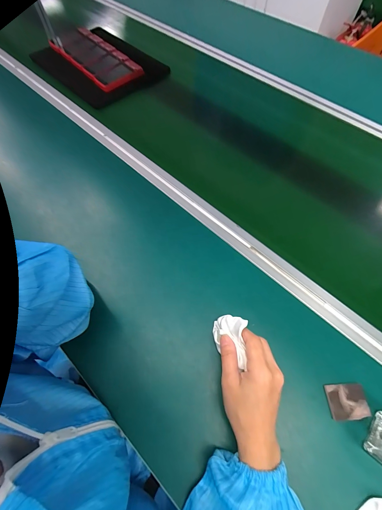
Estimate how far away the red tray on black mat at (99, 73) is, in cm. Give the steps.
Edge pixels: (30, 54), (169, 74)
Real size ≈ 39.5 cm
Size in the image = √((169 − 30)² + (74 − 54)²) = 140 px
Focal length ≈ 250 px
Distance from the camera = focal length × real size ÷ size in the image = 250 × 39.5 ÷ 140 = 70.5 cm
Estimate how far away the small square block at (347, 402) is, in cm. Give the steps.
Edge pixels: (324, 385), (371, 415)
Real size ≈ 7.2 cm
Size in the image = √((371 − 324)² + (415 − 385)²) = 56 px
Distance from the camera = focal length × real size ÷ size in the image = 250 × 7.2 ÷ 56 = 32.1 cm
